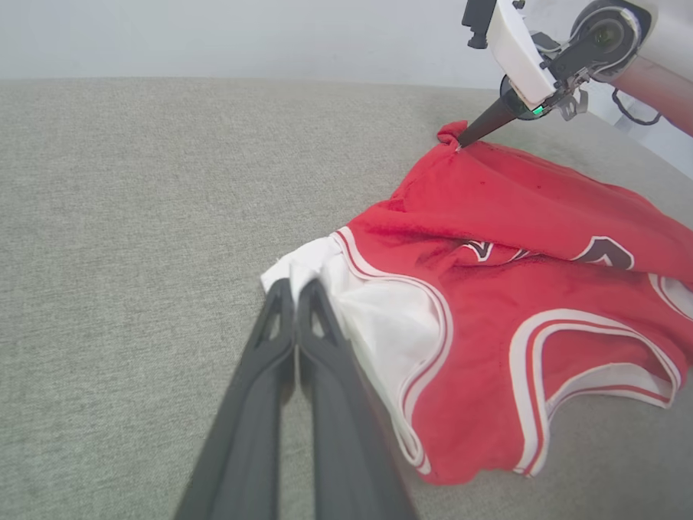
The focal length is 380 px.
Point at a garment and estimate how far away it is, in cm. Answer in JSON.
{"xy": [527, 295], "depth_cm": 24.8}
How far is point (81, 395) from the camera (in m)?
0.16
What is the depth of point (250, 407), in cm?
6.5
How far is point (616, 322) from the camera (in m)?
0.25
